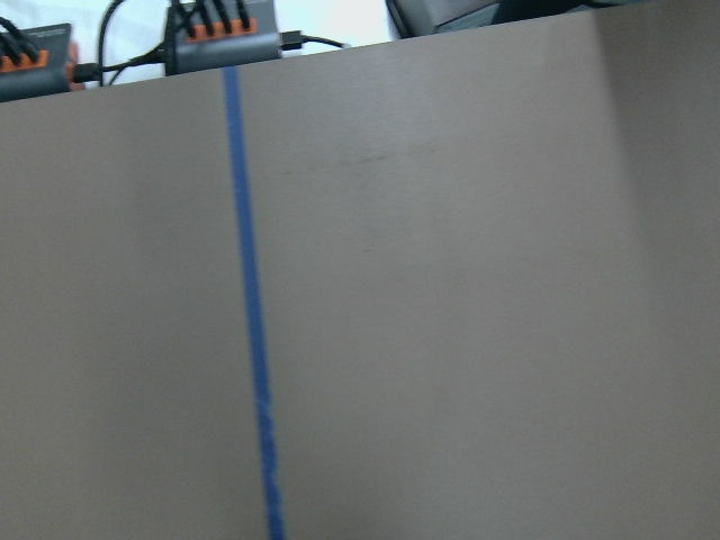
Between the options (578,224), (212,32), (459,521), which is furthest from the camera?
(212,32)

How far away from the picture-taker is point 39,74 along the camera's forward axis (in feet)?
1.305

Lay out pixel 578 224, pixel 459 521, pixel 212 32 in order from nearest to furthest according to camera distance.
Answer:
pixel 459 521 → pixel 578 224 → pixel 212 32

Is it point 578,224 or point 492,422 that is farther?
point 578,224

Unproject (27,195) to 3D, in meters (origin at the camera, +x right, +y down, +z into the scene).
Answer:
(-0.218, -0.048, 0.339)

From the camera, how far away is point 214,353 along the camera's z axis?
1.065ft

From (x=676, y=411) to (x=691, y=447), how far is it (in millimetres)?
23

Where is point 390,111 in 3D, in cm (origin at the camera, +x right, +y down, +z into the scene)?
(2.0, -10.6, 35.2)

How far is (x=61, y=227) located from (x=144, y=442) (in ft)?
0.485

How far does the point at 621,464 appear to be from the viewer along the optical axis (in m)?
0.318

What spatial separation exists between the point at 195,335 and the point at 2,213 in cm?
15.2

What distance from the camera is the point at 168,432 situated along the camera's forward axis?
1.045ft

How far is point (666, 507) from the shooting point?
12.63 inches

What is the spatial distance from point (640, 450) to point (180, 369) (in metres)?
0.288

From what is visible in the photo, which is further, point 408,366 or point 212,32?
point 212,32

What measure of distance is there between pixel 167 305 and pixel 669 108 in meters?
0.358

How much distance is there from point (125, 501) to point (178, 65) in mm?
303

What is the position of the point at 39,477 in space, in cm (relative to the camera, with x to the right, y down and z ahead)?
(-20.0, 13.1, 32.3)

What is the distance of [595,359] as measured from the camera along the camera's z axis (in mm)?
325

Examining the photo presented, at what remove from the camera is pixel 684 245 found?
333 millimetres

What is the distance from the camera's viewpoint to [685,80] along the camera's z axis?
13.93 inches

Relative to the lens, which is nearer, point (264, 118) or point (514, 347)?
point (514, 347)

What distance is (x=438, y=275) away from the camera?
1.098 feet
